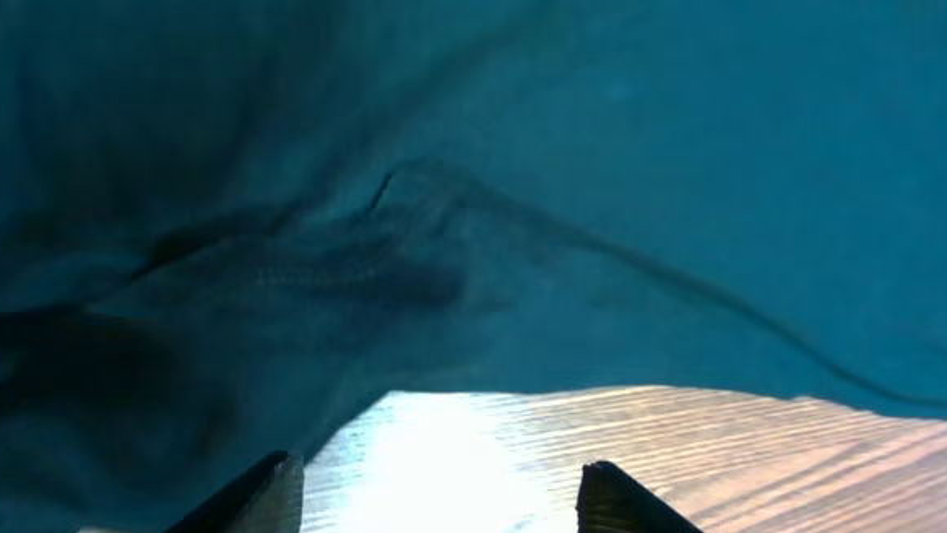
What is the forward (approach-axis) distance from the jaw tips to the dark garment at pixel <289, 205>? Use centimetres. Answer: 8 centimetres or so.
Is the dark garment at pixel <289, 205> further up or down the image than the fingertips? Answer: In the image, the dark garment at pixel <289, 205> appears further up.
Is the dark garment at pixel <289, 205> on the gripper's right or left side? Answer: Left, that's it.
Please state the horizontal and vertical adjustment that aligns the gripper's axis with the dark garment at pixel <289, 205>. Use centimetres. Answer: Move 4 centimetres left and 3 centimetres up.
